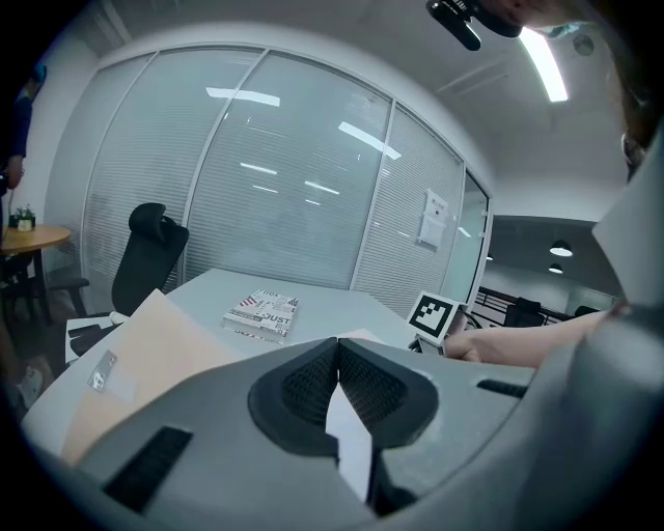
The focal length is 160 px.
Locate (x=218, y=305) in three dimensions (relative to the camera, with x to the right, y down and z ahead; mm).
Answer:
(-385, 139, 442)

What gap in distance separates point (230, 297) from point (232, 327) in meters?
0.218

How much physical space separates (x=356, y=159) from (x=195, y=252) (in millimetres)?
1151

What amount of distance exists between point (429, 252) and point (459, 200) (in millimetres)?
781

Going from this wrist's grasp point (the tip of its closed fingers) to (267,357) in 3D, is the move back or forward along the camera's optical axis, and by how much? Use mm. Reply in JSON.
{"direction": "back", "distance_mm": 37}

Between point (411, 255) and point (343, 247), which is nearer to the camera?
point (343, 247)

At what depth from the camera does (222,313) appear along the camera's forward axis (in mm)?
407

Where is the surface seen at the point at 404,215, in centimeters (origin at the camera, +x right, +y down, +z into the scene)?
(54.9, -38.4, 114.5)

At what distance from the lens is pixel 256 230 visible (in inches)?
32.18

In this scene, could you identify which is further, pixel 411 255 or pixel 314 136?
pixel 411 255

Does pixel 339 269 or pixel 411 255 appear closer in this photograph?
pixel 339 269

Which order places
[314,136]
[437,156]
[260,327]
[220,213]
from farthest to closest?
[437,156]
[314,136]
[220,213]
[260,327]

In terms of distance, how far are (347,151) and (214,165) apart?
811 millimetres

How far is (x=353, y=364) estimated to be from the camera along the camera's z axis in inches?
3.47

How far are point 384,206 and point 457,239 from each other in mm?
1048

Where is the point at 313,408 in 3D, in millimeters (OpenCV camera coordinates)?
(-12, 86, 73)

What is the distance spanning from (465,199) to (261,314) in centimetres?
237.7

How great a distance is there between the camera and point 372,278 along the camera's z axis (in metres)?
1.139

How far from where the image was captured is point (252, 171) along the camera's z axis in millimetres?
745

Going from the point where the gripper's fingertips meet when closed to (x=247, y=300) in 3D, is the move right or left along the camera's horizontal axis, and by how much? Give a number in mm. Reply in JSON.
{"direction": "left", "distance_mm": 296}

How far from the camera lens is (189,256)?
70.8 centimetres

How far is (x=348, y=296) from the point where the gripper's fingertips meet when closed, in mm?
828

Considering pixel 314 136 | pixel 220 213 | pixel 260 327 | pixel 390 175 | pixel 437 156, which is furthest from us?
pixel 437 156

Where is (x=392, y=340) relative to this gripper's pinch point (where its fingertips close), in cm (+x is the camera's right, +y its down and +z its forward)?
(20.0, 22.1, 39.7)

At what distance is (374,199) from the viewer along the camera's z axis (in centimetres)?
101.4

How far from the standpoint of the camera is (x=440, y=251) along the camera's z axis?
1.383 metres

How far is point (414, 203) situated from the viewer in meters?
1.167
